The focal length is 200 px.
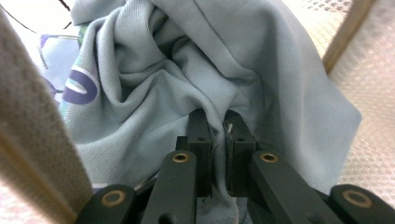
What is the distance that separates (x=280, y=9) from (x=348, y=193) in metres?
0.070

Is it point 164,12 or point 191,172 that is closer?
point 191,172

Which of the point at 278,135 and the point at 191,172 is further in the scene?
the point at 278,135

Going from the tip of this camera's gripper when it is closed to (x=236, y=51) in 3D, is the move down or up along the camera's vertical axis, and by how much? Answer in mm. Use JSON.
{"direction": "up", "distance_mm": 35}

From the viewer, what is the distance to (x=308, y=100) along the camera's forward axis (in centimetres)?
9.1

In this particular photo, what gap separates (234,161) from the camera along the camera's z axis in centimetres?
7.8

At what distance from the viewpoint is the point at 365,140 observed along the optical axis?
0.150m

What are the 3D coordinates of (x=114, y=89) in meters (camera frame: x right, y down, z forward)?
(-0.038, -0.011, 0.093)

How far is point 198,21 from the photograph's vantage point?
0.088 m

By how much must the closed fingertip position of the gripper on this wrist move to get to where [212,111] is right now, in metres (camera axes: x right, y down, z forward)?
(-0.003, -0.008, -0.020)

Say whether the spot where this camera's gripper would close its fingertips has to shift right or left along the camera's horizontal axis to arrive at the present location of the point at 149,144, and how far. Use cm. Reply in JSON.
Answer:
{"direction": "left", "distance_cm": 3.2}

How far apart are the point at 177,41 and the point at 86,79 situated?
4.6 cm

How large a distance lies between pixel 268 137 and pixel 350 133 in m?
0.038

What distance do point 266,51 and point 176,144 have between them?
5.7 cm

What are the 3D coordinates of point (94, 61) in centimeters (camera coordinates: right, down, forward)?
(-4.8, -2.4, 9.3)

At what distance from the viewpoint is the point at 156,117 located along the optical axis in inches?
3.88

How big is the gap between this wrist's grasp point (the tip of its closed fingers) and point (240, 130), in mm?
30

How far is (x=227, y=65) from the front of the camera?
9.2 centimetres

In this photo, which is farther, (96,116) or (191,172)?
(96,116)

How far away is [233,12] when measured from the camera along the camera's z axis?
0.086 metres

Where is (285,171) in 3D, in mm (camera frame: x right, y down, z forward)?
(27, 18, 63)

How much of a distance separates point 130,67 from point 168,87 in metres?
0.021

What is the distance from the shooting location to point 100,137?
9.5cm

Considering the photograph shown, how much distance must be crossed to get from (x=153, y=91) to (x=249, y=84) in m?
0.047

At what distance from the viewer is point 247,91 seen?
10.0 cm
